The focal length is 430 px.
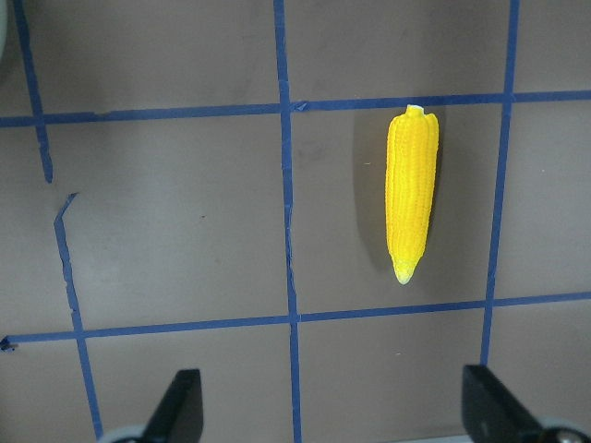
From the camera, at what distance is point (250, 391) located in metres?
0.524

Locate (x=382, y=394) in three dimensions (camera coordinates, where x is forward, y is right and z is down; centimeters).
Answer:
(54.1, 10.9, 21.7)

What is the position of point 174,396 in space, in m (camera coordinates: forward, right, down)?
(0.125, -0.036, 0.051)

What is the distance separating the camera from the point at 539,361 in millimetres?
547

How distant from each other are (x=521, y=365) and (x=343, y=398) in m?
0.231

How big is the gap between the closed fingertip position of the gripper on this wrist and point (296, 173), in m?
0.316

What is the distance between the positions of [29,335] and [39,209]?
0.150 metres

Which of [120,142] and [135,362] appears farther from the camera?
[135,362]

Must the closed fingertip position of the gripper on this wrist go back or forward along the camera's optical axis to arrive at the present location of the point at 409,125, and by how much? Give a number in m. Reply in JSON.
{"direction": "forward", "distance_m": 0.249}

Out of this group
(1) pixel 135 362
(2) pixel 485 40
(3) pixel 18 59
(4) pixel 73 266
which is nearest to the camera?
(3) pixel 18 59

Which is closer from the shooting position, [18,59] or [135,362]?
[18,59]

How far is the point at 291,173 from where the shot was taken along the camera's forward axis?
455 millimetres

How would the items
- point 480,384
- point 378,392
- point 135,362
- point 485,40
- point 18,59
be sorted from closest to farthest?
point 480,384 → point 18,59 → point 485,40 → point 135,362 → point 378,392

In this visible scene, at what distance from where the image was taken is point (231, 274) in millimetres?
481

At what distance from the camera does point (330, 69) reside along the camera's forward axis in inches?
16.93

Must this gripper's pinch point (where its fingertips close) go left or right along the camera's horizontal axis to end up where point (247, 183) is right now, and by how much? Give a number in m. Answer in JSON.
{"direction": "left", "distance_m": 0.064}

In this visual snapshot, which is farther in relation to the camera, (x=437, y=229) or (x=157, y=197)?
(x=437, y=229)

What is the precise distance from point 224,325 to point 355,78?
0.308 metres

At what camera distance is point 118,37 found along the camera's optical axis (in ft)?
1.336

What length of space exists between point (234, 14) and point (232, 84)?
0.064 meters

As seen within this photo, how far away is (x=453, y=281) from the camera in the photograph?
1.660 feet

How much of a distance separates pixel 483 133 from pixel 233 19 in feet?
0.931

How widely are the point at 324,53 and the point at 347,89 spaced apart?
0.135ft

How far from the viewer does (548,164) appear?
47.6 cm

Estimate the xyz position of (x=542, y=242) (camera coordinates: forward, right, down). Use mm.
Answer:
(502, 288, 23)

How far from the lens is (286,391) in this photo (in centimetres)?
52.8

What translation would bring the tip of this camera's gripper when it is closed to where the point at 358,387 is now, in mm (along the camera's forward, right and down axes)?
(375, 65, 147)
